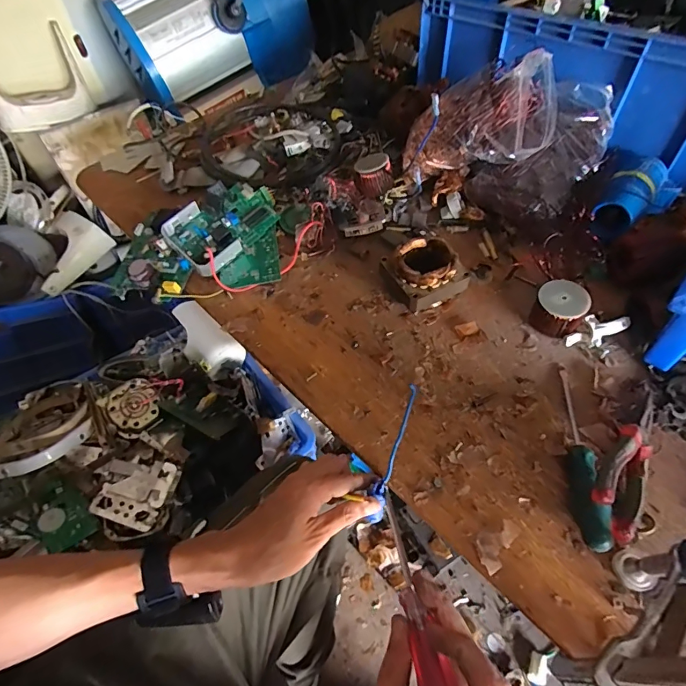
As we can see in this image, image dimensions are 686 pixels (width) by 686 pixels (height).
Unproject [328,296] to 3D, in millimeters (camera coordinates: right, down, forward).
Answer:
(-19, -61, 550)

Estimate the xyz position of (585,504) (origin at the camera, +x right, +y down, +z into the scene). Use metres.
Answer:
(0.201, 0.134, 0.353)

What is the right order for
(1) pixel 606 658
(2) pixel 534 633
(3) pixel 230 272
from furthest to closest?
(2) pixel 534 633, (3) pixel 230 272, (1) pixel 606 658

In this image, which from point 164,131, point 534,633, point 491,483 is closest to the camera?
point 491,483

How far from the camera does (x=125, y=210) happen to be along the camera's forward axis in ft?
2.27

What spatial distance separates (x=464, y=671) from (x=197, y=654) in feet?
1.13

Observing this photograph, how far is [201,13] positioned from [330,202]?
29.52 inches

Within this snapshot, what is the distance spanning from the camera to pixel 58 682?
16.33 inches

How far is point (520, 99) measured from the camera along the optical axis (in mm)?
531

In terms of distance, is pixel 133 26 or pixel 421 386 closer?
pixel 421 386

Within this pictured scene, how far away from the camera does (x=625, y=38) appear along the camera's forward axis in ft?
1.73

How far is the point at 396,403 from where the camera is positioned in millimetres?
451

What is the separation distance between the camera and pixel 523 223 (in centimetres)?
57.1

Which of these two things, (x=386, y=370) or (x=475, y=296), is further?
(x=475, y=296)

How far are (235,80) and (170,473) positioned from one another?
0.98m

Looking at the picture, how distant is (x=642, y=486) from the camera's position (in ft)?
1.22

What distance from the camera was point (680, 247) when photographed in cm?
50.3

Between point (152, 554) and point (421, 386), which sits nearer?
point (152, 554)

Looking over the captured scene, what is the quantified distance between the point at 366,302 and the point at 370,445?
0.19m

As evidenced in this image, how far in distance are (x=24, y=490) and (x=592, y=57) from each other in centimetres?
105.2

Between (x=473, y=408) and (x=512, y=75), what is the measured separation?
417 millimetres

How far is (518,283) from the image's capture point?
1.762ft

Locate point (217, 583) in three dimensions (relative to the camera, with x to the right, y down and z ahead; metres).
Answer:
(-0.104, 0.200, 0.355)
